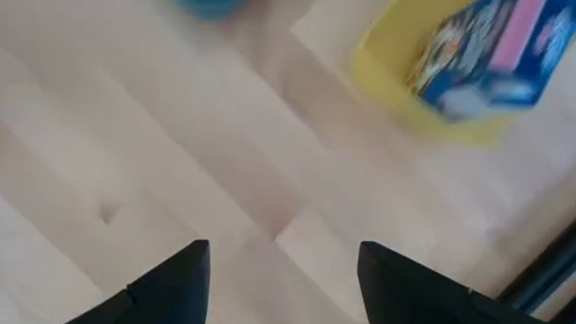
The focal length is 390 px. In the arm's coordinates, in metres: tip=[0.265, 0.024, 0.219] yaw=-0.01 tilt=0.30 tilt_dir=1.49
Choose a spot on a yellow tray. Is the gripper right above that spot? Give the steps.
Yellow tray: pixel (428, 0)
Going straight down, the gripper lands at: (259, 199)
Offset right in the image ~ 0.150 m
Offset up in the image ~ 0.178 m
Image right, in the arm's axes = (cos(yaw), sin(yaw)) = (cos(-0.01), sin(-0.01)) = (1.000, -0.010)
Image up, in the arm's axes = (-sin(yaw), cos(yaw)) = (0.010, 1.000)
Move = offset right * image right + offset up * image up = 0.150 * (1.000, -0.010) + 0.178 * (0.010, 1.000) = (0.152, 0.176) m
New position = tip + move = (0.265, 0.024) + (0.152, 0.176) = (0.417, 0.200) m
Distance to move = sqrt(0.152**2 + 0.176**2) = 0.233 m
Lined up (within 0.02 m)? 0.233 >= 0.02, so no
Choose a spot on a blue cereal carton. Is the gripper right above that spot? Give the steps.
Blue cereal carton: pixel (494, 49)
Going straight down, the gripper lands at: (259, 199)
Offset right in the image ~ 0.134 m
Offset up in the image ~ 0.097 m
Image right, in the arm's axes = (cos(yaw), sin(yaw)) = (cos(-0.01), sin(-0.01)) = (1.000, -0.010)
Image up, in the arm's axes = (-sin(yaw), cos(yaw)) = (0.010, 1.000)
Move = offset right * image right + offset up * image up = 0.134 * (1.000, -0.010) + 0.097 * (0.010, 1.000) = (0.135, 0.096) m
New position = tip + move = (0.265, 0.024) + (0.135, 0.096) = (0.400, 0.120) m
Distance to move = sqrt(0.135**2 + 0.096**2) = 0.166 m
Lined up (within 0.02 m)? 0.166 >= 0.02, so no
